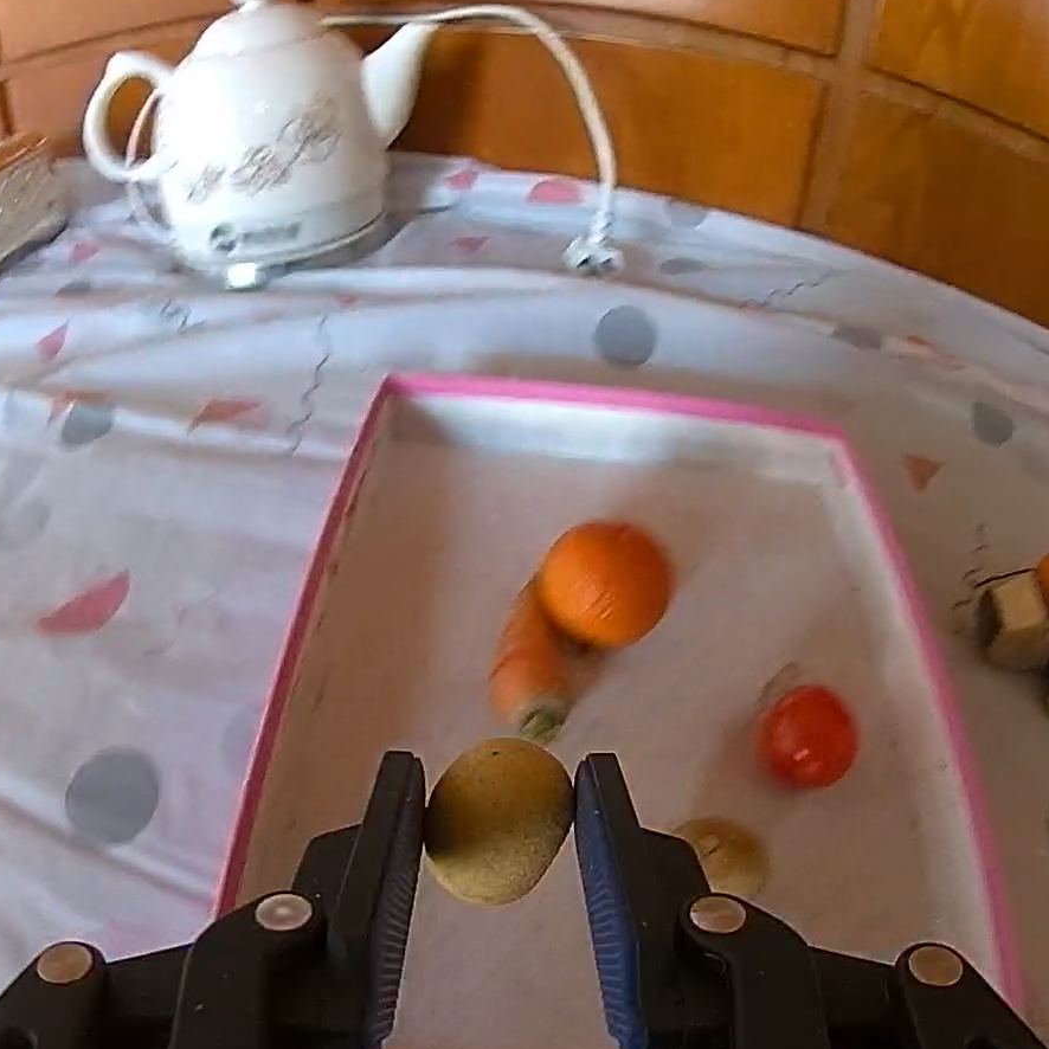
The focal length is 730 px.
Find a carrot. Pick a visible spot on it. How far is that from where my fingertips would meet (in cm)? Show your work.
Where the fingertips would meet: at (494, 772), depth ≈ 13.1 cm
Carrot: at (531, 695), depth ≈ 19.2 cm
Ahead = object depth − fingertip depth = 19.2 − 13.1 = 6.1 cm
Right of the fingertips ≈ 1.0 cm
Down from the fingertips ≈ -0.5 cm
Straight-line distance = √(ahead² + right² + down²) = √(6.1² + 1.0² + (-0.5)²) = 6.2 cm
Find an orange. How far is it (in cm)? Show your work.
Position in the image: (603, 583)
Edges: (559, 629), (651, 537)
Size in the image = √((651 − 559)² + (629 − 537)²) = 130 px
True size ≈ 3.8 cm
Distance = focal length × true size / size in the image = 730 × 3.8 / 130 = 21.3 cm
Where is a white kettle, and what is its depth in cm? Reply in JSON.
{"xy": [274, 128], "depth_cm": 33.8}
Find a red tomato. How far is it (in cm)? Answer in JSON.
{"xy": [806, 732], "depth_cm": 18.4}
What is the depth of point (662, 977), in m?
0.069
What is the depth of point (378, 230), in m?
0.435
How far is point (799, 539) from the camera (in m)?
0.264
